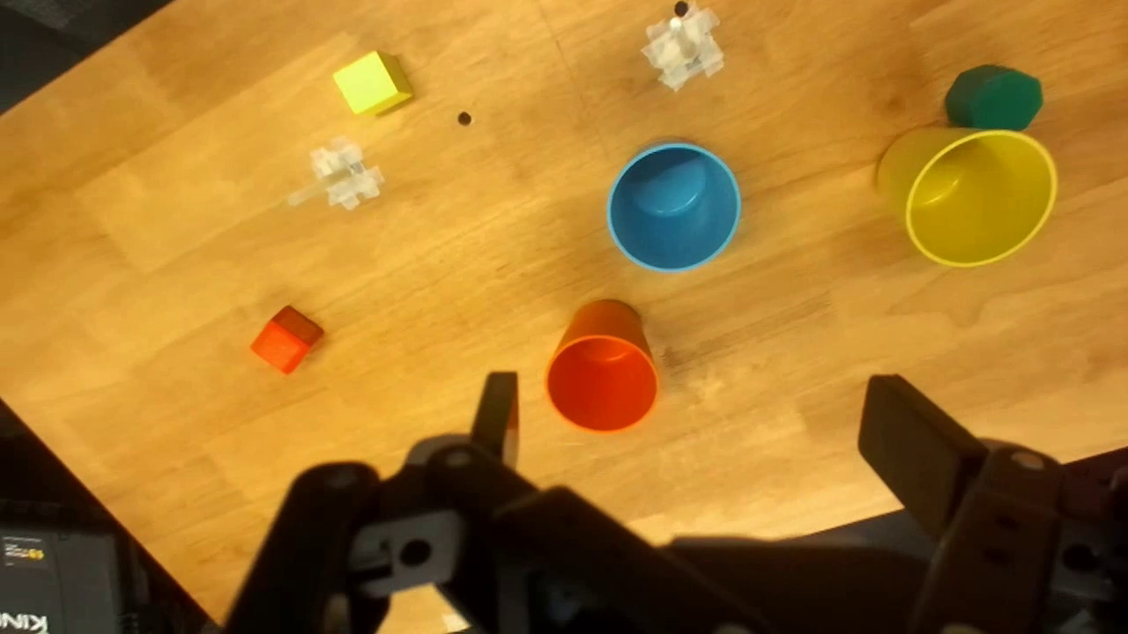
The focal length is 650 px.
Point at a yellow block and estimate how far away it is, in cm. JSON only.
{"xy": [370, 80], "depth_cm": 41.7}
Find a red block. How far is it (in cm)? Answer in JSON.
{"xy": [292, 333], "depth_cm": 50.8}
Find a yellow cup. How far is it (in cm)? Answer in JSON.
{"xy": [965, 179], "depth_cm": 42.8}
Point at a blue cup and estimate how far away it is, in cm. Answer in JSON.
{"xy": [675, 192], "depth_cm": 45.5}
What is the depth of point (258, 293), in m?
0.526
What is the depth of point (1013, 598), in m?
0.075
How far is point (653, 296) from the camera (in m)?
0.496
